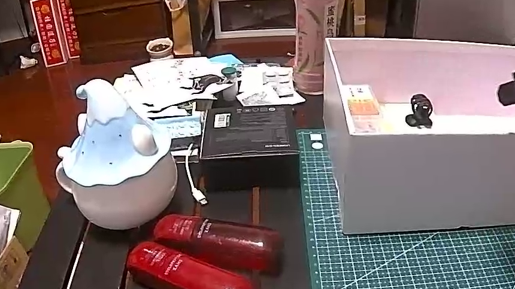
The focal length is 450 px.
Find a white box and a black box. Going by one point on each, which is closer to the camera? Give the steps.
White box: at (489, 163), depth ≈ 37.7 cm
Black box: at (250, 146), depth ≈ 45.4 cm
Depths: 37.7 < 45.4
Answer: white box
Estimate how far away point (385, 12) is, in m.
1.99
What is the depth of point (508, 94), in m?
0.31
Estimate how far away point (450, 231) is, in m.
0.43
